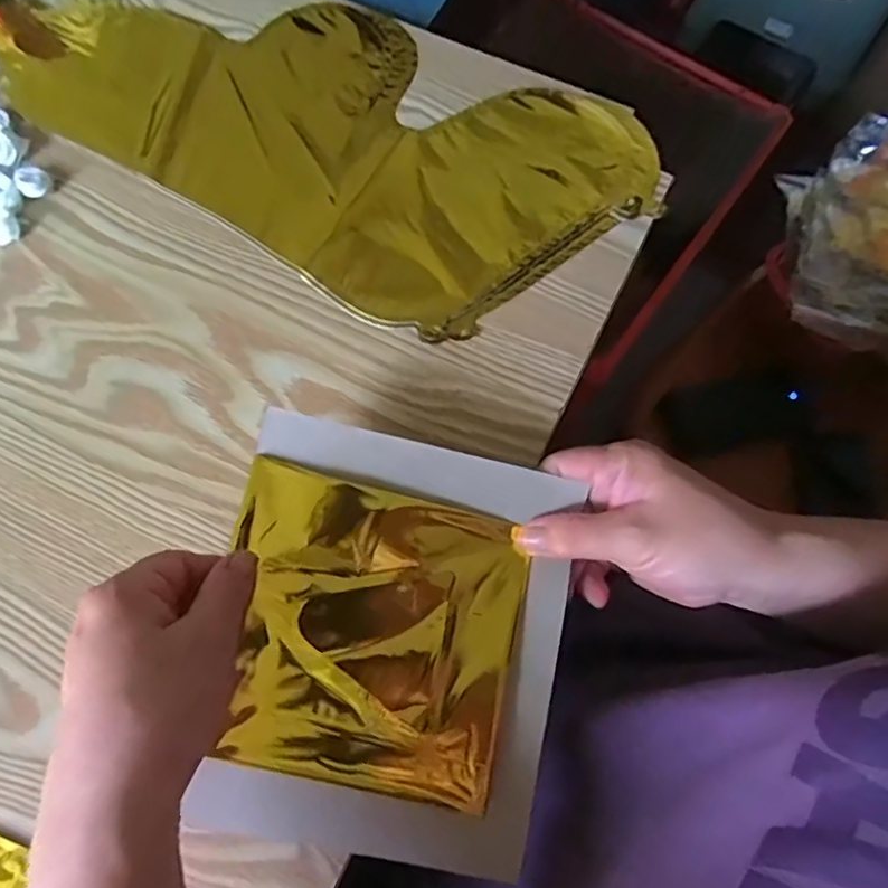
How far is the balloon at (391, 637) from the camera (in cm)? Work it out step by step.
Edge pixels: (398, 492), (336, 786)
Actual size ~ 14.0 cm
Apparent size = sqrt((398 - 336)**2 + (786 - 492)**2) = 300 px
Focal length ~ 660 px
Distance from the camera = focal length * actual size / apparent size = 660 * 14.0 / 300 = 30.8 cm
